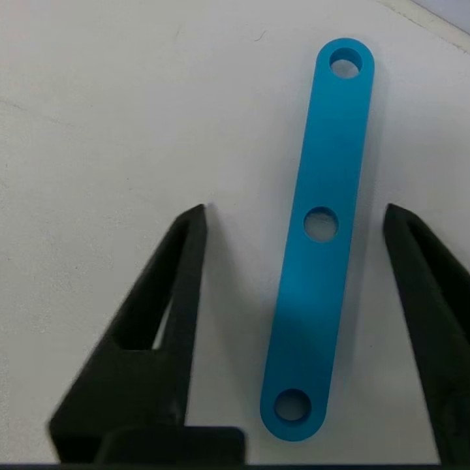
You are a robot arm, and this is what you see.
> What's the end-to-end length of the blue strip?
Roughly 12 centimeters.
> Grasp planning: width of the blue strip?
Roughly 2 centimeters.
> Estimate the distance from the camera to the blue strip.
Roughly 12 centimeters.
